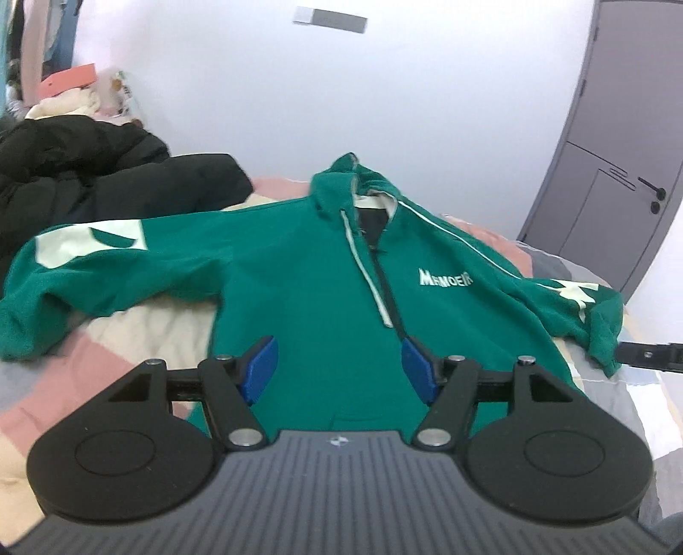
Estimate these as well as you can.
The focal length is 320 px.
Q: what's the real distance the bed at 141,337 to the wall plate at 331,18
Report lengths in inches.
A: 62.3
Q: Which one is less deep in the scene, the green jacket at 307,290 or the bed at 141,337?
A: bed
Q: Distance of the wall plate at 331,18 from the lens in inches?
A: 47.6
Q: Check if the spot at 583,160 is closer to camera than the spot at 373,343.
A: nope
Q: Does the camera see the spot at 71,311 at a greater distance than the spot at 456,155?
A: nope
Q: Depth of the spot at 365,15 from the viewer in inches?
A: 47.0
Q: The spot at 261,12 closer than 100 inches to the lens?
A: yep
